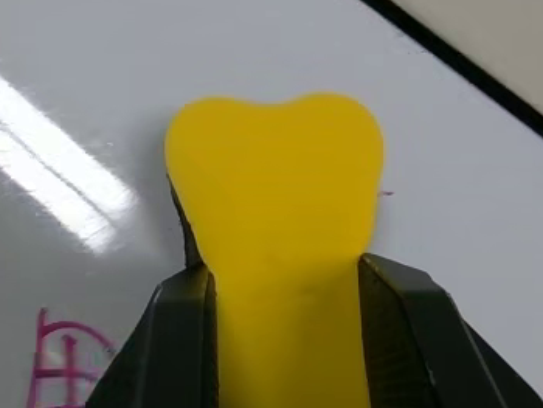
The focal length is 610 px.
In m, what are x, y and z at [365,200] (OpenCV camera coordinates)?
(0.015, 0.000, 0.103)

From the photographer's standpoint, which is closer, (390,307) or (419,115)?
(390,307)

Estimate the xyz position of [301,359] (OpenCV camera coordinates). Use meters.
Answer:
(0.005, 0.024, 0.096)

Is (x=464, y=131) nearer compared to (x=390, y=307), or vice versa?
(x=390, y=307)

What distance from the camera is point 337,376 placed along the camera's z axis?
0.10 m

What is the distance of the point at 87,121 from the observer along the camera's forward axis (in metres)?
0.12

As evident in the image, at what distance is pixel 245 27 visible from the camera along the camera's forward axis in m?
0.13

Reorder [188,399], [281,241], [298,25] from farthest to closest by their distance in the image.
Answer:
[298,25], [281,241], [188,399]

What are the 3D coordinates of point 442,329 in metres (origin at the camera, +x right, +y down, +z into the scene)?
(0.020, 0.015, 0.074)

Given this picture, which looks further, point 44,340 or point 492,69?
point 492,69

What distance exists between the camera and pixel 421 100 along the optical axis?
13.1 cm

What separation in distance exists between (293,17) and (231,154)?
44 millimetres

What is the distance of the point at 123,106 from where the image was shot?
0.396ft

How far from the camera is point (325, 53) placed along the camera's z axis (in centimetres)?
13.0

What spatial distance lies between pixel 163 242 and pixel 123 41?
42mm

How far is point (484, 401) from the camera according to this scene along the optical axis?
0.07m

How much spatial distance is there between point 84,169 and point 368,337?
6.2cm

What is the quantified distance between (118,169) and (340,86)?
4.9 cm

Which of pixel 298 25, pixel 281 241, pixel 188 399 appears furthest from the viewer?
pixel 298 25

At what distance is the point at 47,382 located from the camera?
4.24 inches

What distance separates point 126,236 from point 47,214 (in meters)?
0.02

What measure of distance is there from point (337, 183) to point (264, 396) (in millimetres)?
36

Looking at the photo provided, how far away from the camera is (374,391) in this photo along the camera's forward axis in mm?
91
